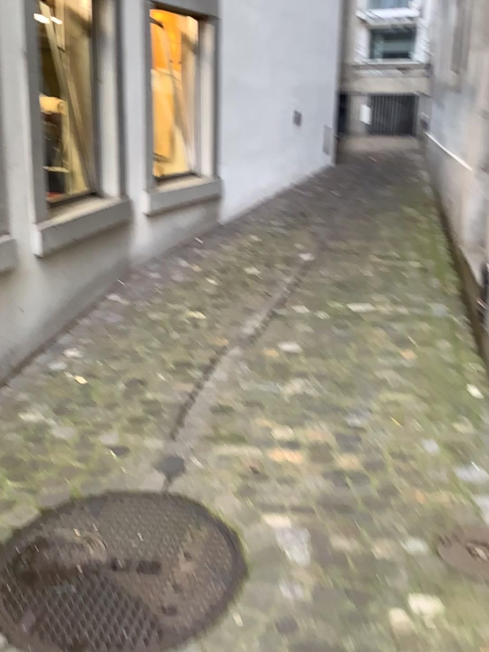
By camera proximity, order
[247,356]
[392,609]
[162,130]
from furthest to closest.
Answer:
[162,130] → [247,356] → [392,609]

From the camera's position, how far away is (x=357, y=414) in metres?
2.98

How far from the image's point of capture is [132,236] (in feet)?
14.7

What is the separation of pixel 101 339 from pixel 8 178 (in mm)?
1022

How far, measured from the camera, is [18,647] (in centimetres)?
183

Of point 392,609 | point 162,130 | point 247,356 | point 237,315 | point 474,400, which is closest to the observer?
point 392,609

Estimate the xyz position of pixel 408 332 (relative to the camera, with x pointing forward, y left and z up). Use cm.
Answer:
(382, -86, -3)

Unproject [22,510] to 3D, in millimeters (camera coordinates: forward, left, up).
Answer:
(2384, 732, -606)

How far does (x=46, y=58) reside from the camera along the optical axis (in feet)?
10.8

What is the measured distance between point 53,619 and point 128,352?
174 cm

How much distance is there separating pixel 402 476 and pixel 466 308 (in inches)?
70.4

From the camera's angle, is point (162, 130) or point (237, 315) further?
point (162, 130)

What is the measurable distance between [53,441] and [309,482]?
1.00 metres

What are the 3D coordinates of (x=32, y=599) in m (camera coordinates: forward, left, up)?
(2.00, 0.58, -0.75)

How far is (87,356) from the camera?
349 centimetres

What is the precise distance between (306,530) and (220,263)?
2856mm

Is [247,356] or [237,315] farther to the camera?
[237,315]

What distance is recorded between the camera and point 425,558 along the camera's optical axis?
2175 millimetres

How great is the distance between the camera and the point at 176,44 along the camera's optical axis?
473 cm

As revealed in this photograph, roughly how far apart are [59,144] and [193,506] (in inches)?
81.2

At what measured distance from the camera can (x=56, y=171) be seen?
3586 millimetres

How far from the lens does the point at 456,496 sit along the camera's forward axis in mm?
2459

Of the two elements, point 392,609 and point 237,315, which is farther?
point 237,315
